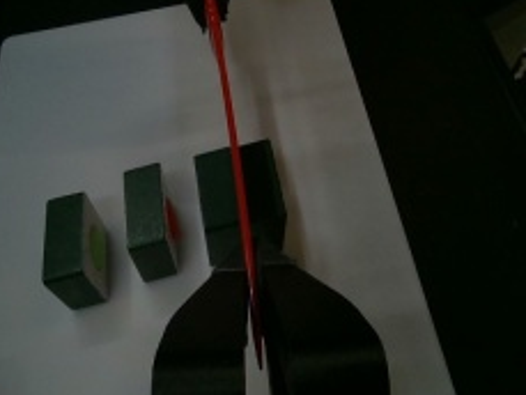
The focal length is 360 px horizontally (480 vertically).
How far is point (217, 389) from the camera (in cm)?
7.1
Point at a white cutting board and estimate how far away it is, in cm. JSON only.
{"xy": [35, 391], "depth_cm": 16.8}
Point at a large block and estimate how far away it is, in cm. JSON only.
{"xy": [76, 239], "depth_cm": 16.1}
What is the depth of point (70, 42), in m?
0.25
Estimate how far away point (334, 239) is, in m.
0.18
